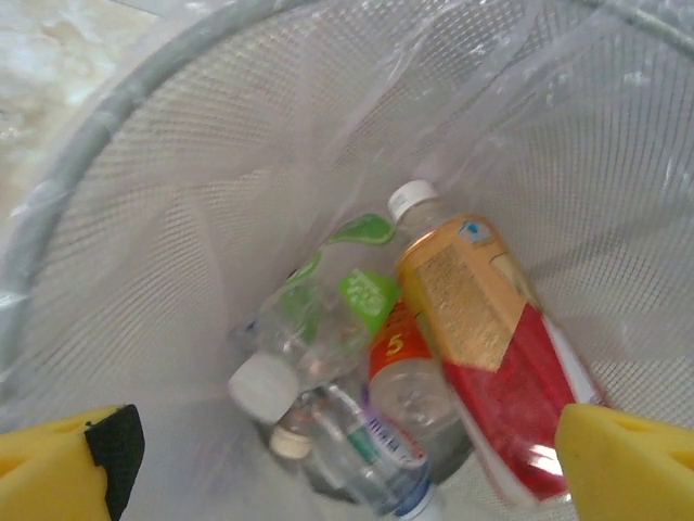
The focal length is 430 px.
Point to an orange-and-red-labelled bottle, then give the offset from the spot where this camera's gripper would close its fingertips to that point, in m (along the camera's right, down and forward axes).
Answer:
(488, 358), offset (0.067, 0.010, 0.112)

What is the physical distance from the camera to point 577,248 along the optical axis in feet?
0.808

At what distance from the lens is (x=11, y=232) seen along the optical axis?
10.2cm

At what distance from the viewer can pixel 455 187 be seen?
10.44 inches

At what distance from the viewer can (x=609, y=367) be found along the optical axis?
0.785 ft

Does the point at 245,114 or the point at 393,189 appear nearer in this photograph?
the point at 245,114

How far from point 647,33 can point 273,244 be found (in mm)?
194

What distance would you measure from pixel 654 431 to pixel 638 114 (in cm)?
15.1

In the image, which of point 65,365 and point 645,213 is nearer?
point 65,365

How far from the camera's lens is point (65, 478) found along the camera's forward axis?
0.230 feet

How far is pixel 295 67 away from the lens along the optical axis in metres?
0.156

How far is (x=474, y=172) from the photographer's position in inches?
9.72

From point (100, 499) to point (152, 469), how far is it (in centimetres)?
8.8

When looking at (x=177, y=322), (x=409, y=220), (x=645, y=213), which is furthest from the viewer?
(x=409, y=220)

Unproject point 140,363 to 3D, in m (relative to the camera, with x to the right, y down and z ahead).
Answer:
(-0.075, 0.035, 0.153)

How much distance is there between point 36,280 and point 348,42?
0.416 ft

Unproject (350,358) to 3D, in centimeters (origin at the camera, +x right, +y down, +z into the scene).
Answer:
(0.2, 5.2, 23.7)

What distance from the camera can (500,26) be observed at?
0.525 ft
